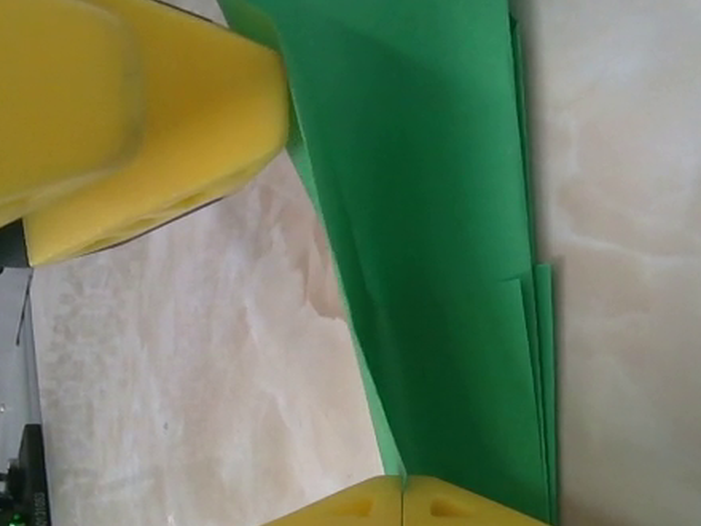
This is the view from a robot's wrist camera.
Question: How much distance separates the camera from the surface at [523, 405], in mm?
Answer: 88 millimetres

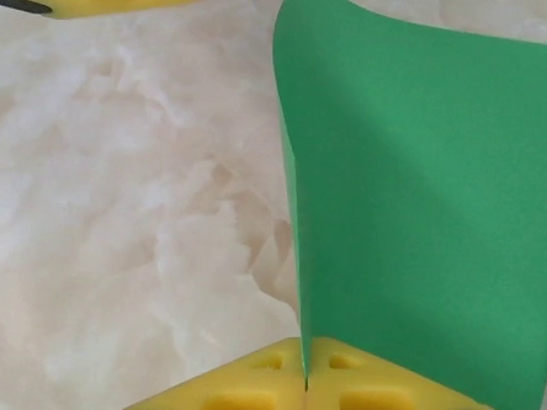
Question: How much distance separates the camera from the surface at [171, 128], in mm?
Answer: 193 millimetres

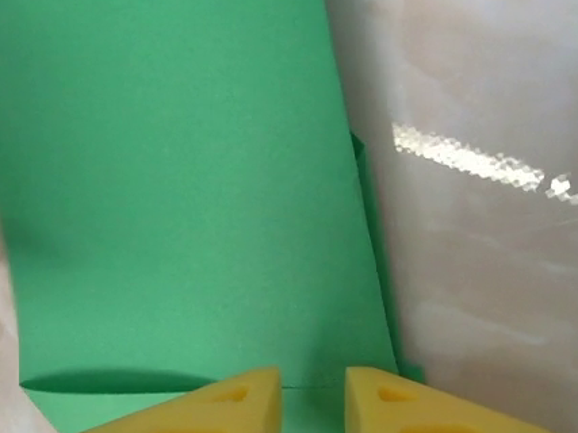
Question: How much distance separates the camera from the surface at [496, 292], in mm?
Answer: 87 millimetres

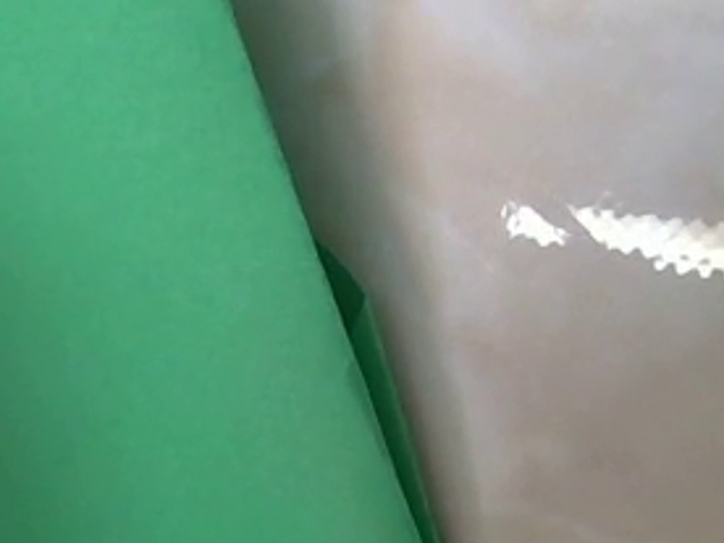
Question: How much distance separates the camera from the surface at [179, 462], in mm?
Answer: 101 millimetres

